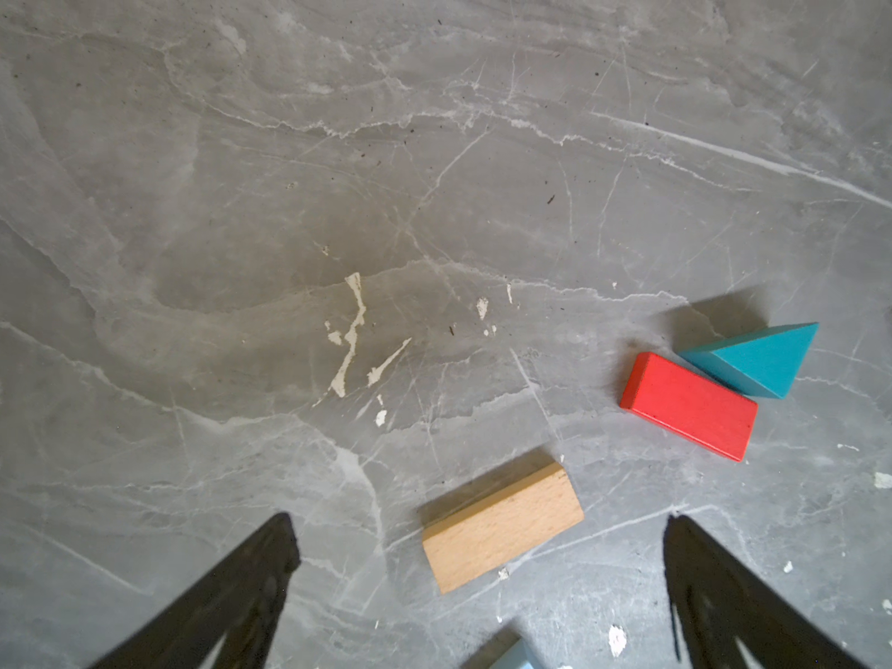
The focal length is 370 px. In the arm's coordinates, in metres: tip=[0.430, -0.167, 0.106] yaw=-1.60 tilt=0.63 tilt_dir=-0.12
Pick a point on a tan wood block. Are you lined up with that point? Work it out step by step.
Tan wood block: pixel (528, 512)
Going straight down, the gripper lands at: (461, 464)
Gap right in the image ≈ 0.031 m
Gap up in the image ≈ -0.018 m
Image right, in the arm's axes = (cos(yaw), sin(yaw)) = (cos(-1.60), sin(-1.60)) = (-0.029, -1.000)
Image up, in the arm's axes = (-sin(yaw), cos(yaw)) = (1.000, -0.029)
Move = gap right × image right + gap up × image up = 0.031 × (-0.029, -1.000) + (-0.018) × (1.000, -0.029) = (-0.019, -0.030) m
Target = tip + move = (0.430, -0.167) + (-0.019, -0.030) = (0.411, -0.197) m
Distance to move = √((-0.019)² + (-0.030)²) = 0.036 m
Lined up (within 0.02 m)? 0.036 ≥ 0.02, so no
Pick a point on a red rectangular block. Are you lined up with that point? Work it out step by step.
Red rectangular block: pixel (669, 396)
Going straight down, the gripper lands at: (461, 464)
Gap right in the image ≈ 0.101 m
Gap up in the image ≈ 0.031 m
Image right, in the arm's axes = (cos(yaw), sin(yaw)) = (cos(-1.60), sin(-1.60)) = (-0.029, -1.000)
Image up, in the arm's axes = (-sin(yaw), cos(yaw)) = (1.000, -0.029)
Move = gap right × image right + gap up × image up = 0.101 × (-0.029, -1.000) + 0.031 × (1.000, -0.029) = (0.028, -0.102) m
Target = tip + move = (0.430, -0.167) + (0.028, -0.102) = (0.458, -0.269) m
Distance to move = √(0.028² + (-0.102)²) = 0.106 m
Lined up (within 0.02 m)? 0.106 ≥ 0.02, so no
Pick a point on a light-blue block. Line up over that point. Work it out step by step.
Light-blue block: pixel (755, 360)
Going straight down, the gripper lands at: (461, 464)
Gap right in the image ≈ 0.135 m
Gap up in the image ≈ 0.046 m
Image right, in the arm's axes = (cos(yaw), sin(yaw)) = (cos(-1.60), sin(-1.60)) = (-0.029, -1.000)
Image up, in the arm's axes = (-sin(yaw), cos(yaw)) = (1.000, -0.029)
Move = gap right × image right + gap up × image up = 0.135 × (-0.029, -1.000) + 0.046 × (1.000, -0.029) = (0.042, -0.136) m
Target = tip + move = (0.430, -0.167) + (0.042, -0.136) = (0.472, -0.303) m
Distance to move = √(0.042² + (-0.136)²) = 0.142 m
Already lined up (within 0.02 m)? 0.142 ≥ 0.02, so no
